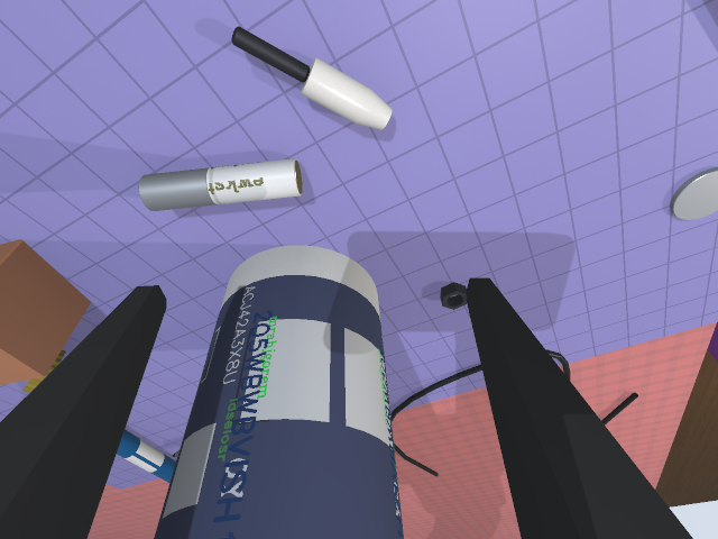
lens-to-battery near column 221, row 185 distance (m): 0.10
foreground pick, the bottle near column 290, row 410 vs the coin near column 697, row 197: bottle
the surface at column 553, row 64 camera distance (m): 0.10
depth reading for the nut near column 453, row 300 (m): 0.15
